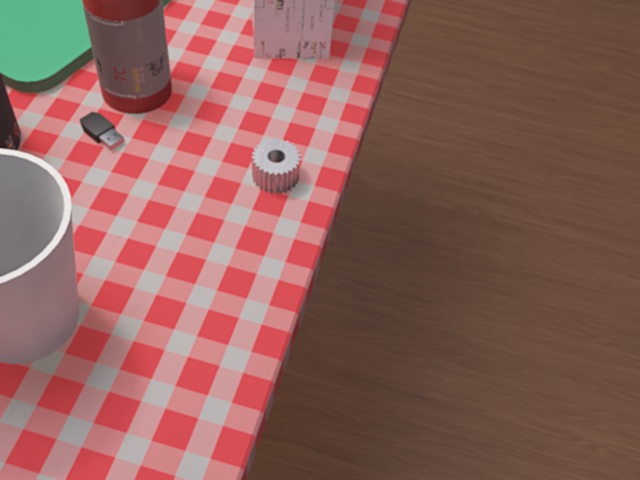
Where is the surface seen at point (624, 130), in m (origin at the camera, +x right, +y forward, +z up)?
(0.576, 1.460, 0.207)

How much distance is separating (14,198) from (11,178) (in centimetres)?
1.4

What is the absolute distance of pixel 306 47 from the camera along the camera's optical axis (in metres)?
0.58

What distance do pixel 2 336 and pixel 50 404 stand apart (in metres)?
0.05

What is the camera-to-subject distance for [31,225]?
1.400ft

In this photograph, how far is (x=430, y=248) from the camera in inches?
49.70

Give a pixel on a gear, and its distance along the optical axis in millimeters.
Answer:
(275, 166), 499 millimeters

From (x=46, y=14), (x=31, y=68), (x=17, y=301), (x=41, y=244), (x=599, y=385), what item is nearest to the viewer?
(x=17, y=301)

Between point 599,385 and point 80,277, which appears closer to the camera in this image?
point 80,277

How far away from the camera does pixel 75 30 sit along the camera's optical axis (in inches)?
23.11

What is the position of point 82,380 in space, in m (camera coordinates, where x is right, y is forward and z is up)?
(-0.130, 0.423, -0.077)

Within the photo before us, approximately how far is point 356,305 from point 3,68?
735 millimetres

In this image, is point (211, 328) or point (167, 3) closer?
point (211, 328)

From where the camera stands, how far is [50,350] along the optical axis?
42.8cm

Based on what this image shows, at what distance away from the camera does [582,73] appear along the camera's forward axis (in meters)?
1.55

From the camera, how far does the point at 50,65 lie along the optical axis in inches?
22.14

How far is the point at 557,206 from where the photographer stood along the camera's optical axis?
1336 millimetres

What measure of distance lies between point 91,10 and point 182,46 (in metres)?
0.12
